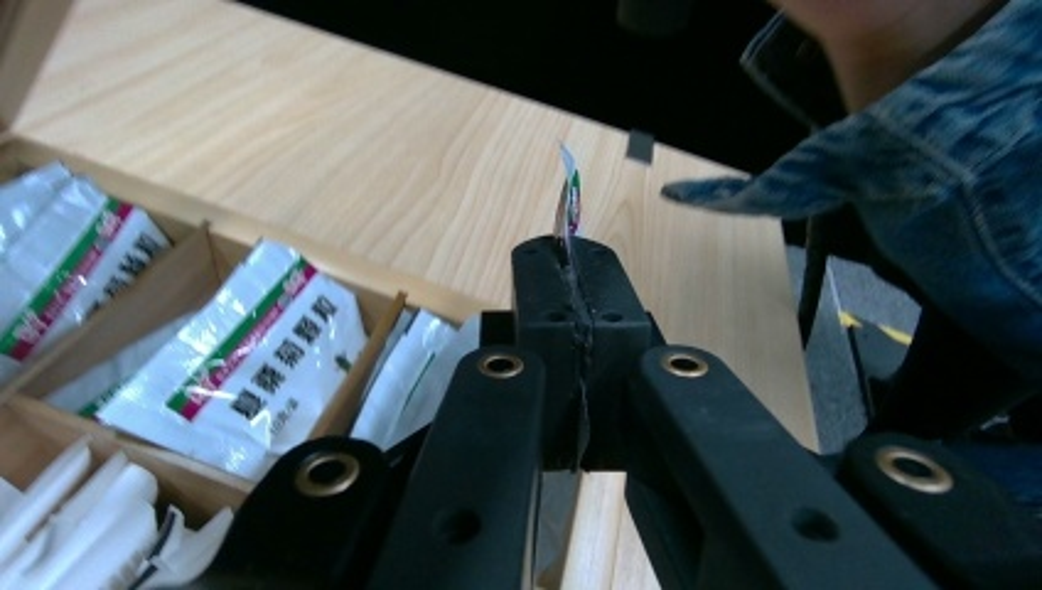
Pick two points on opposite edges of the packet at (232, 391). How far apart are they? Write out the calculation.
Physical size ≈ 6.4 cm
Edge pixels: (175, 451), (337, 283)
Apparent size = √((337 − 175)² + (451 − 283)²) = 233 px
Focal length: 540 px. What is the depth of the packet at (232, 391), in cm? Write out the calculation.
Depth = focal length × physical size ÷ apparent size = 540 × 6.4 ÷ 233 = 14.8 cm
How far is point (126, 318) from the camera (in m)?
0.152
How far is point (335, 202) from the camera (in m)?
0.308
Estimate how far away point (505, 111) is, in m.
0.424
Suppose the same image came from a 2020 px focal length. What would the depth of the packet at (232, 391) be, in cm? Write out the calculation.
Depth = focal length × physical size ÷ apparent size = 2020 × 6.4 ÷ 233 = 55.5 cm
